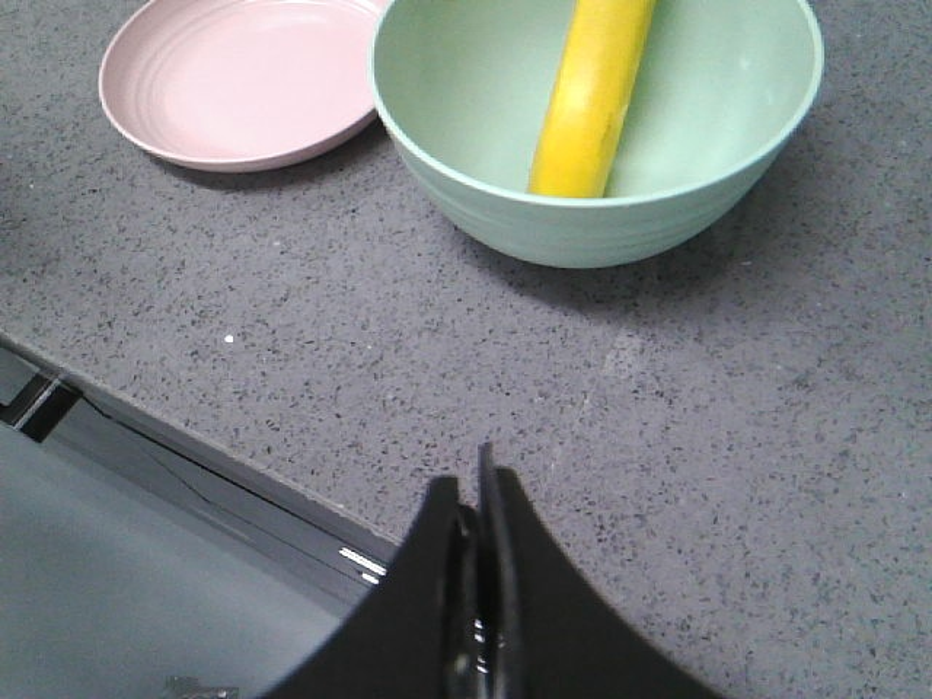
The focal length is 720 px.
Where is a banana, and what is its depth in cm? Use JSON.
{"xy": [606, 35], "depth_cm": 35.1}
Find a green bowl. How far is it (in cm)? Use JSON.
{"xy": [460, 69], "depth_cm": 39.1}
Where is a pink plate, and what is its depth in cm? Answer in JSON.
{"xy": [224, 86], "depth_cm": 46.7}
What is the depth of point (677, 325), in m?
0.350
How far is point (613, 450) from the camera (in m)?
0.319
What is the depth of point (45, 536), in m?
1.264
